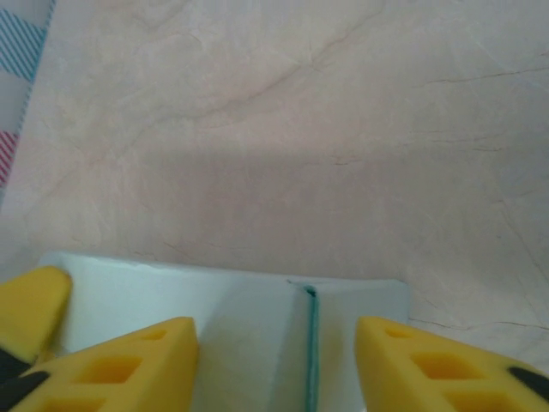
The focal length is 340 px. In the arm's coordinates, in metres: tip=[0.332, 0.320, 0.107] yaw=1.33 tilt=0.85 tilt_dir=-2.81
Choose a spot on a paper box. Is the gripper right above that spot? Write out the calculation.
Paper box: pixel (249, 318)
Where the gripper would land: (275, 334)
Gap right in the image ≈ -0.004 m
Gap up in the image ≈ 0.004 m
Image right, in the arm's axes = (cos(yaw), sin(yaw)) = (cos(1.33), sin(1.33)) = (0.238, 0.971)
Image up, in the arm's axes = (-sin(yaw), cos(yaw)) = (-0.971, 0.238)
Move = gap right * image right + gap up * image up = -0.004 * (0.238, 0.971) + 0.004 * (-0.971, 0.238) = (-0.005, -0.003) m
Goal = tip + move = (0.332, 0.320) + (-0.005, -0.003) = (0.327, 0.317) m
Distance to move = sqrt((-0.005)^2 + (-0.003)^2) = 0.006 m
Lined up (within 0.02 m)? 0.006 < 0.02, so yes
